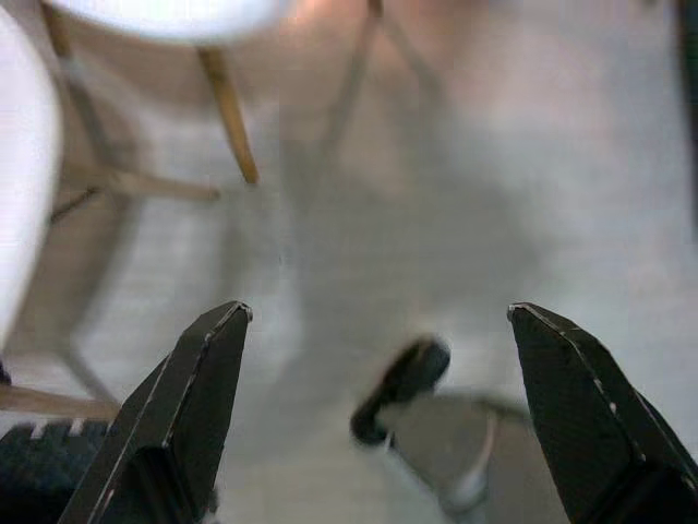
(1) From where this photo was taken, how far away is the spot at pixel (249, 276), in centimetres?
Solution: About 67.0 centimetres.
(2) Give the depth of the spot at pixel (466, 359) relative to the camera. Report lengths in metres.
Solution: Roughly 0.678 metres from the viewpoint.
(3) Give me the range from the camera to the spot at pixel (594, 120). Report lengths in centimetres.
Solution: Estimated at 82.9 centimetres.
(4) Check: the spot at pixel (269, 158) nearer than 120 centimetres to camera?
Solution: yes
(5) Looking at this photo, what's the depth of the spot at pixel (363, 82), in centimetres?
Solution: Roughly 74.3 centimetres.
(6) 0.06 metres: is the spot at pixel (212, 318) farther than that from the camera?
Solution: yes
